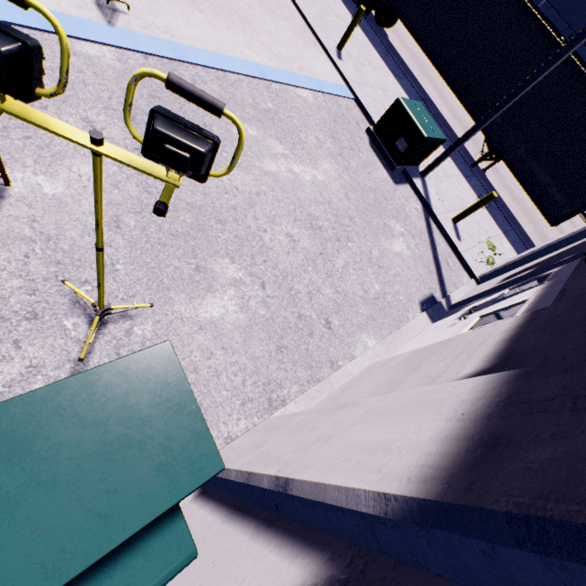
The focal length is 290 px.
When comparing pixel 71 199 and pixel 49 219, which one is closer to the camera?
pixel 49 219

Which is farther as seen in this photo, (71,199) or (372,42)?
(372,42)

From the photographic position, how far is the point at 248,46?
709 centimetres

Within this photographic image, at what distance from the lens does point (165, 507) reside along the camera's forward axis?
157 cm

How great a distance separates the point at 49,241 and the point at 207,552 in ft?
11.1

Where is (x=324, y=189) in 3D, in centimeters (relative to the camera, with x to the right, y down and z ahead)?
(68, -220, 627)

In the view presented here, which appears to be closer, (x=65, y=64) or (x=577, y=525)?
(x=577, y=525)

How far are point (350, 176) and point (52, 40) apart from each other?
18.7 feet

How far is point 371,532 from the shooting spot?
1074mm

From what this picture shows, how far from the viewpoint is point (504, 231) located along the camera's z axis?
1046 cm

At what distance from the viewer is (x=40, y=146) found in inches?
143

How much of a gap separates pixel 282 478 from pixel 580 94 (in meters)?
13.4

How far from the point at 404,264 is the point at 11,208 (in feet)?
21.5

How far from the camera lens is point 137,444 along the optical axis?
1626 millimetres

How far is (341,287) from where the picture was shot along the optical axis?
5277 mm

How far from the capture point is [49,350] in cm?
286

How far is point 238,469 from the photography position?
217 centimetres

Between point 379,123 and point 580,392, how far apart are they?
8.94 meters

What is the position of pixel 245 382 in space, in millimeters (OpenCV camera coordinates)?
(-594, 1125, 3691)

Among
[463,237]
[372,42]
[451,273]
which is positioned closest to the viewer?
[451,273]

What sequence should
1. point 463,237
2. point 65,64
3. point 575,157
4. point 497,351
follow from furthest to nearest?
1. point 575,157
2. point 463,237
3. point 497,351
4. point 65,64

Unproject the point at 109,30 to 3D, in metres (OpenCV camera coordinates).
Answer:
(-3.12, -4.46, 4.98)

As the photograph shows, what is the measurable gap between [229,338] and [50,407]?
235 cm
